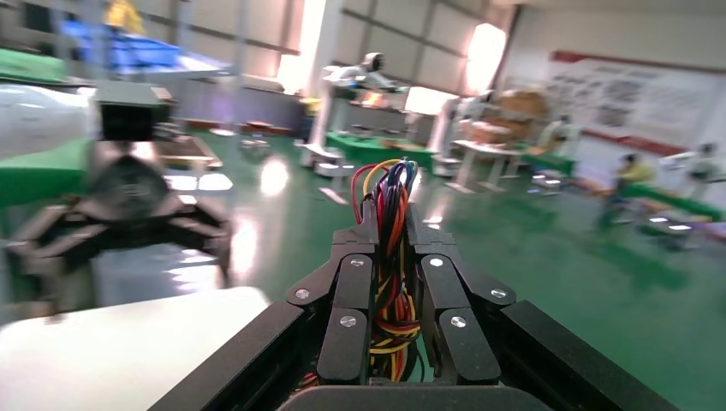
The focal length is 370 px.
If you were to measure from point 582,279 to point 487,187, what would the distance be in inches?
109.00

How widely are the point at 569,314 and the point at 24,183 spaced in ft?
10.289

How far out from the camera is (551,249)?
3.933 meters

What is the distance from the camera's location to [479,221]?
441.5cm

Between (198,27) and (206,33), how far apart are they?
0.418ft

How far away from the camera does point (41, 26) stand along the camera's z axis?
3380mm

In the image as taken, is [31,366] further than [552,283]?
No

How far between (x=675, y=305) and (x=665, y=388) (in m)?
1.416

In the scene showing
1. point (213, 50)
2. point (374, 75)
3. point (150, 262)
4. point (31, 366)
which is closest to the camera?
point (31, 366)

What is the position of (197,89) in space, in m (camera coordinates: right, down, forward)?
(-2.334, -1.668, 5.151)

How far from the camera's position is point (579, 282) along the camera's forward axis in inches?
128.52

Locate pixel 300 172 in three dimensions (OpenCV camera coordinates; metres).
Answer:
(-0.799, -0.453, 4.557)

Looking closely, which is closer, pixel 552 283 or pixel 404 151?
pixel 552 283

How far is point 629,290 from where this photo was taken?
10.775ft

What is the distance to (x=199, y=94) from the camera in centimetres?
517.5

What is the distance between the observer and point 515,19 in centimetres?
774.5

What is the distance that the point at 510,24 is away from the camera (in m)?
7.571

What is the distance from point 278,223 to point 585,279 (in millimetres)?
2771

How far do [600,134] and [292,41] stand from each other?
18.723ft

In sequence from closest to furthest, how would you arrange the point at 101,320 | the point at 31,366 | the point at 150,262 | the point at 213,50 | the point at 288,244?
the point at 31,366
the point at 101,320
the point at 150,262
the point at 288,244
the point at 213,50

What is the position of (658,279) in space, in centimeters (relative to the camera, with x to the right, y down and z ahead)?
(289.7, 69.0, 365.5)

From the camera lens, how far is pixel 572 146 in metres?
6.790

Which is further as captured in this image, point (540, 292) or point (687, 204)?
point (687, 204)
